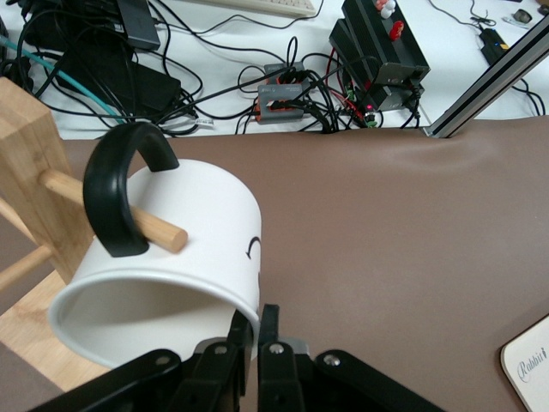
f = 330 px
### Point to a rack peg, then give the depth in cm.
x=159, y=229, 13 cm

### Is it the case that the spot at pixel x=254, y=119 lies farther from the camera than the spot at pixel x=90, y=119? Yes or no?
Yes.

